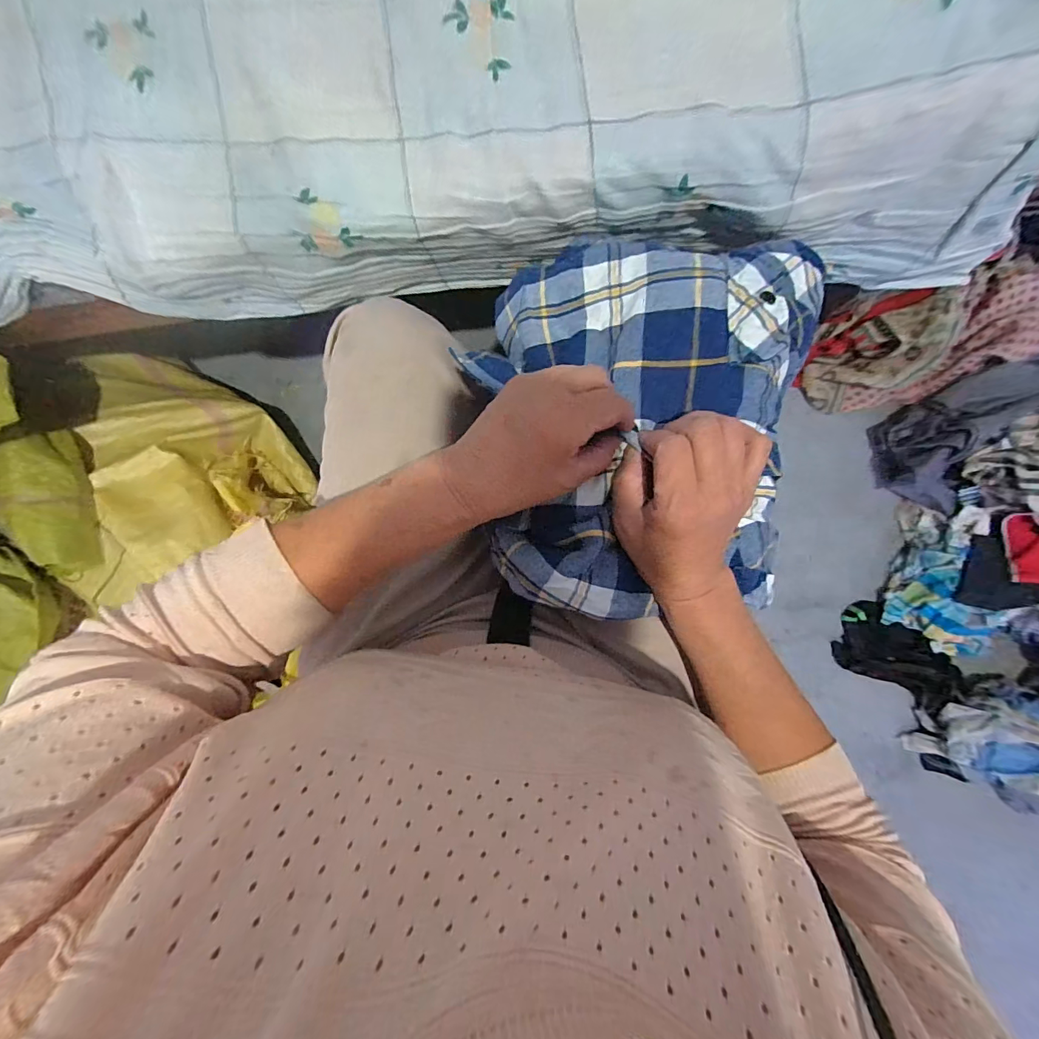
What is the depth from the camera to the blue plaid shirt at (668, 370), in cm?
32.2
